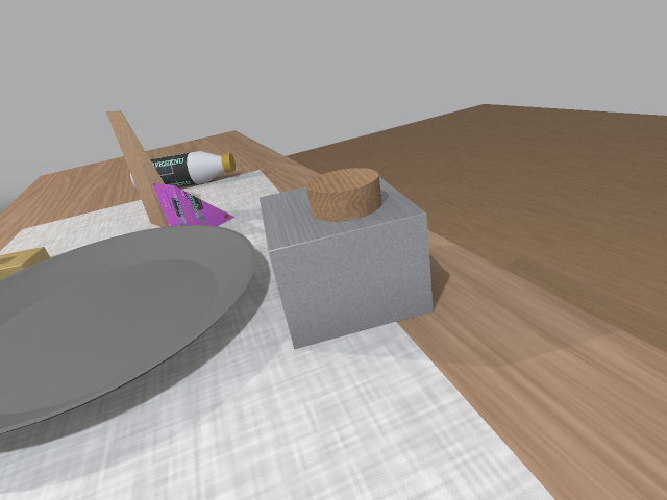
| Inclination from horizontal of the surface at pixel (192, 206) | 90° |
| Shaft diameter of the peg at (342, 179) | 48 mm |
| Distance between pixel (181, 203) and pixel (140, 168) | 86 mm |
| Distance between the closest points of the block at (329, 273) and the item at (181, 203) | 161 mm |
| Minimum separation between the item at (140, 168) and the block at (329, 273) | 231 mm |
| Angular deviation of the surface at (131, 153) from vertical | 1° |
